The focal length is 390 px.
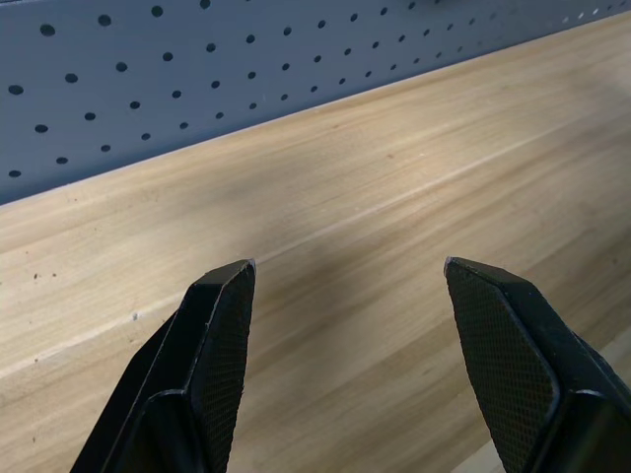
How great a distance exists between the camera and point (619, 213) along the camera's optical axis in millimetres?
290

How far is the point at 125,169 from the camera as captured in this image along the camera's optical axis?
0.254m

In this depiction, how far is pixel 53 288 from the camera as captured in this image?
206mm

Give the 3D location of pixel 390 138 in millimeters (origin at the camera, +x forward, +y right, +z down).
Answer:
(299, 59, -78)

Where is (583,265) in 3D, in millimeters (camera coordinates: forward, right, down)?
(261, 183, 18)

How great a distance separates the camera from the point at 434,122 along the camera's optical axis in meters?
0.315

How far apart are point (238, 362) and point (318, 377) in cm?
12.7

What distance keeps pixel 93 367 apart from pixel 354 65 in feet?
0.912

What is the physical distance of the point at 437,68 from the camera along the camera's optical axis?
1.221 ft

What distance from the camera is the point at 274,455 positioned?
0.179 meters

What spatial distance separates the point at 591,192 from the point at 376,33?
0.208 m

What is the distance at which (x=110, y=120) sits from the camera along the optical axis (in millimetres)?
245

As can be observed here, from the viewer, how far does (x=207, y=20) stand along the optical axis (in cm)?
22.3

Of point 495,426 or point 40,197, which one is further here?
point 40,197

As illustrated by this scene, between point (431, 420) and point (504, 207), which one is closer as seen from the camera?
point (431, 420)

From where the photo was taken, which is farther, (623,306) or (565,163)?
(565,163)

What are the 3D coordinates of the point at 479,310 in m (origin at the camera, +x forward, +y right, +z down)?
(0.085, 0.036, 0.016)

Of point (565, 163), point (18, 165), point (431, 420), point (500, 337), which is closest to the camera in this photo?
point (500, 337)

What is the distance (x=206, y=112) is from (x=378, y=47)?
0.488ft

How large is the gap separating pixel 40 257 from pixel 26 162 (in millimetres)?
66

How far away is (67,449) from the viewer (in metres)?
0.169

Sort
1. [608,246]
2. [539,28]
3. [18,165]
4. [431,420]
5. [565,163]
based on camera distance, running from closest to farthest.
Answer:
1. [431,420]
2. [18,165]
3. [608,246]
4. [565,163]
5. [539,28]

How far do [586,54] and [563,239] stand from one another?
0.862ft
